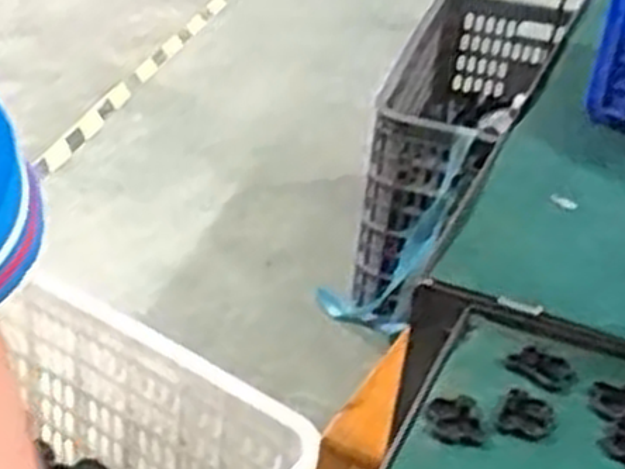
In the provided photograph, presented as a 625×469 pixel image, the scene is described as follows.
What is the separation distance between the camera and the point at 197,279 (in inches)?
74.40

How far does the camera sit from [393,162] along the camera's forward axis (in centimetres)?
157.4

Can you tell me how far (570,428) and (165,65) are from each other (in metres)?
1.888

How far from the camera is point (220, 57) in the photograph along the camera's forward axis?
2335mm

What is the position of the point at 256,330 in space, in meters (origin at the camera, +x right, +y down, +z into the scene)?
(-0.095, 0.159, 1.780)

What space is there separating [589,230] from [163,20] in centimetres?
178.1

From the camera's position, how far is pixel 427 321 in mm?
623

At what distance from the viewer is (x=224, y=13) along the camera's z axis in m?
2.403

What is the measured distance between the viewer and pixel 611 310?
0.621 meters

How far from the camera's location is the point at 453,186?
1527mm

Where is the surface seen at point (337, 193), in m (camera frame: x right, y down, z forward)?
(0.040, -0.072, 1.942)

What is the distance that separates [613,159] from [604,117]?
0.111ft

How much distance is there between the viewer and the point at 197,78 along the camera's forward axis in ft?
7.459

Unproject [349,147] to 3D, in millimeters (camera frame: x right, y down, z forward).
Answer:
(68, -169, 2120)

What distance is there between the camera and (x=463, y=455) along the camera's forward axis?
0.494m
